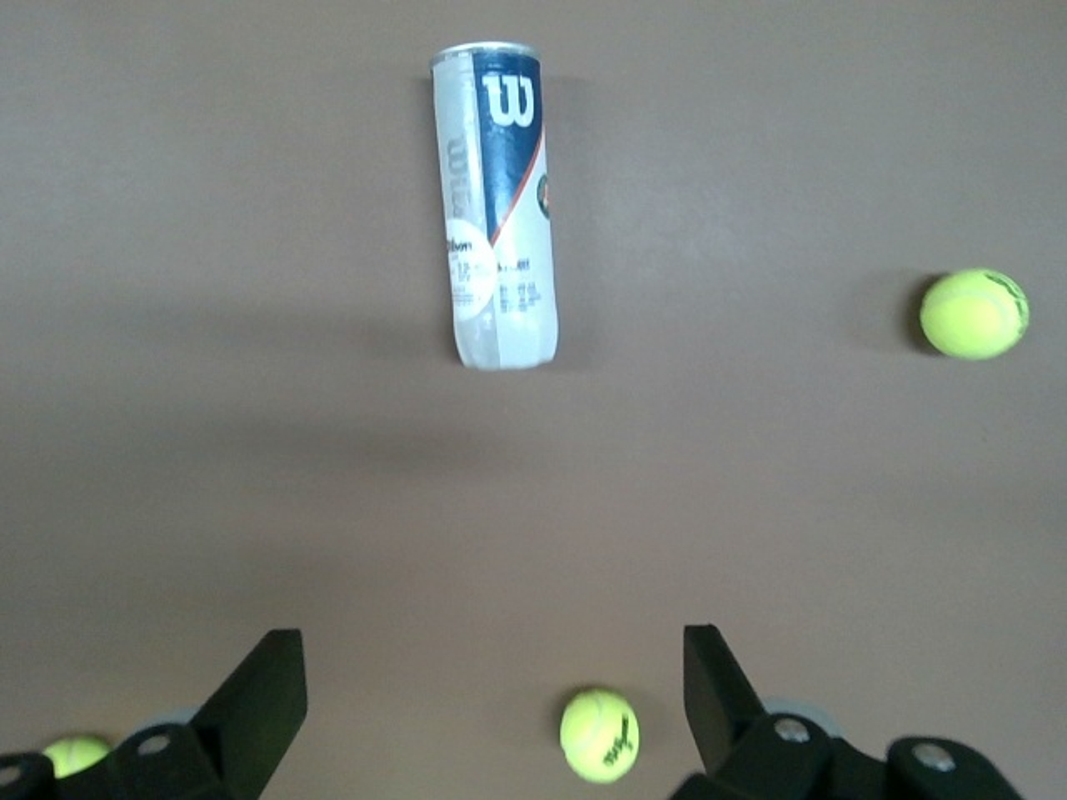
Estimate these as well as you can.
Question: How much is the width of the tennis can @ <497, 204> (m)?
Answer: about 0.069 m

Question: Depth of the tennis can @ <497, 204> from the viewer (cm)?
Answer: about 42.6 cm

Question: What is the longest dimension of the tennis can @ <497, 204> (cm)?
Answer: about 21.1 cm

